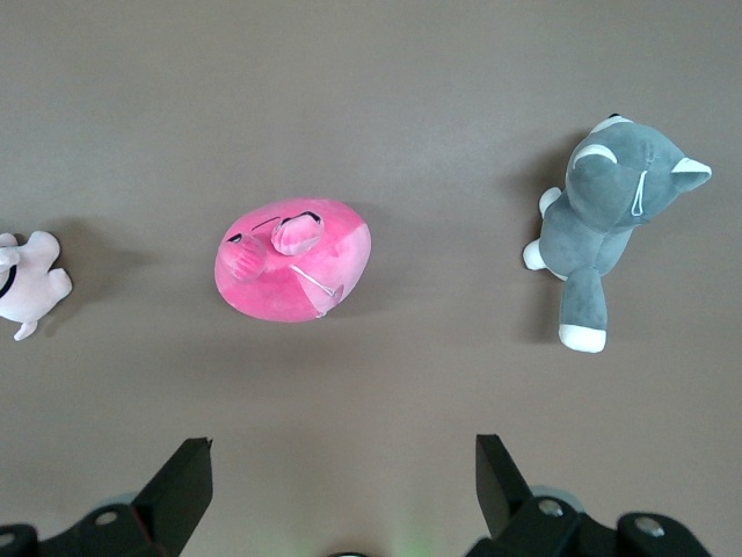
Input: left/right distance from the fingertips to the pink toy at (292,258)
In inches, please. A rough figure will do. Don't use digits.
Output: left: three inches
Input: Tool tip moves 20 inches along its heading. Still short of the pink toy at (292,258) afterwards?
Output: no
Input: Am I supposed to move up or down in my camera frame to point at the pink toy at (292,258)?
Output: up
